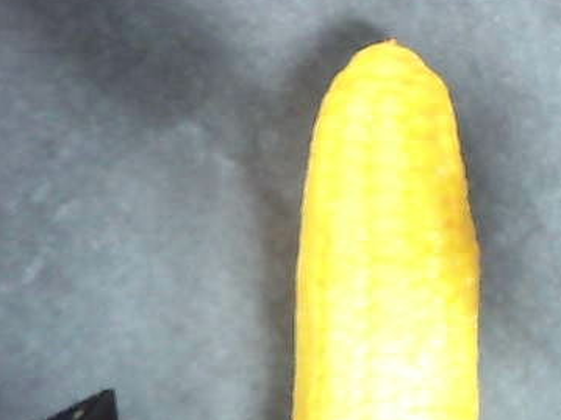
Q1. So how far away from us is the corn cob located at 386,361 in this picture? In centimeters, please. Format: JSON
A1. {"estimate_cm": 14.3}

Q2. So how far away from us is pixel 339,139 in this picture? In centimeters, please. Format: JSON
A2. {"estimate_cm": 14.9}

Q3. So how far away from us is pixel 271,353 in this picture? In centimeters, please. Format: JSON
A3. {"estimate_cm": 18.2}

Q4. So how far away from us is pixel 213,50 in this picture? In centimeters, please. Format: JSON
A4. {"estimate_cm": 18.2}

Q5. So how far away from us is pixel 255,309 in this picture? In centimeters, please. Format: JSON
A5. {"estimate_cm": 18.2}

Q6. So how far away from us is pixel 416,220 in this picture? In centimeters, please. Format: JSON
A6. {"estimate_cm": 14.6}

